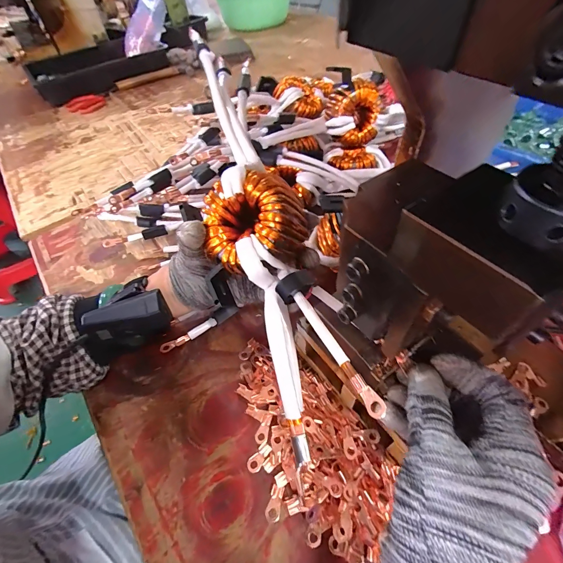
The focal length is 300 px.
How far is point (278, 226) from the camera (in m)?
0.212
